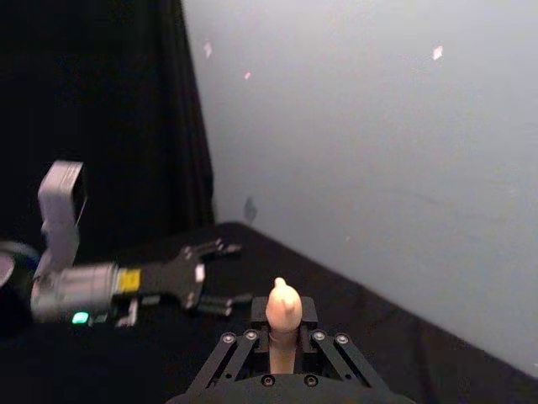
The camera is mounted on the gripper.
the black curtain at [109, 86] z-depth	858 millimeters
